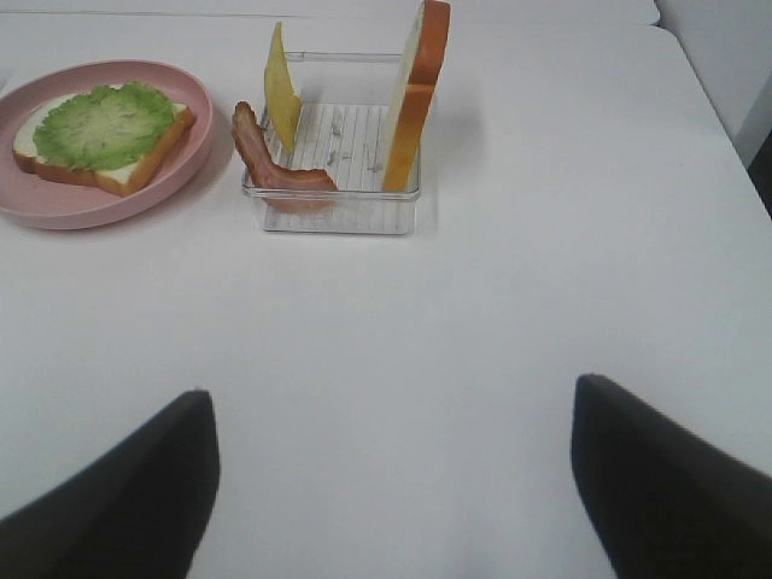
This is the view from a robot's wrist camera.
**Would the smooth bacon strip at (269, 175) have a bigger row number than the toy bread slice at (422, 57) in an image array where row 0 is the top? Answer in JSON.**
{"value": "yes"}

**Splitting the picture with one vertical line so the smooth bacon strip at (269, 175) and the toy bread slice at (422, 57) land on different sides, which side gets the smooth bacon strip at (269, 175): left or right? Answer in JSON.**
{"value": "left"}

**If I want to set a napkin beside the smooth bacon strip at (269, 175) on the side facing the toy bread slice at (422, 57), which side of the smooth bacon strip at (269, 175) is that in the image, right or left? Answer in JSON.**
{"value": "right"}

